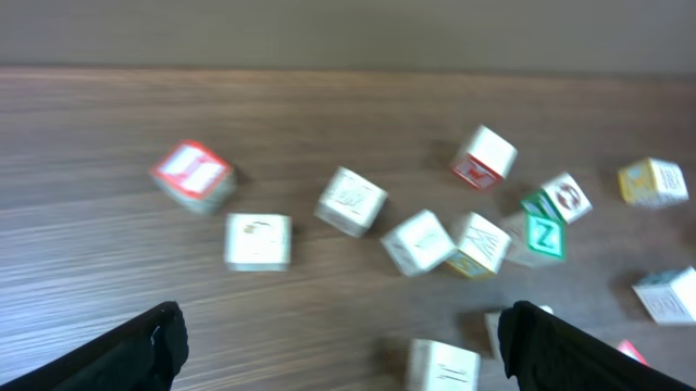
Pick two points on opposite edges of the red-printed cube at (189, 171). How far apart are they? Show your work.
Real size ≈ 4.5 cm
Opposite edges: (170, 152), (221, 202)
Size in the image = √((221 − 170)² + (202 − 152)²) = 71 px
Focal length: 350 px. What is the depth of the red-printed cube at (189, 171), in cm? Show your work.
Distance = focal length × real size ÷ size in the image = 350 × 4.5 ÷ 71 = 22.2 cm
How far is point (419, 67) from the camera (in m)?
0.325
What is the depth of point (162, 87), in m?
0.267
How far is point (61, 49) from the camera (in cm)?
24.4
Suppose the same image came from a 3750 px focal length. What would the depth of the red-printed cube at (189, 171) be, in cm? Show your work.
Distance = focal length × real size ÷ size in the image = 3750 × 4.5 ÷ 71 = 237.7 cm
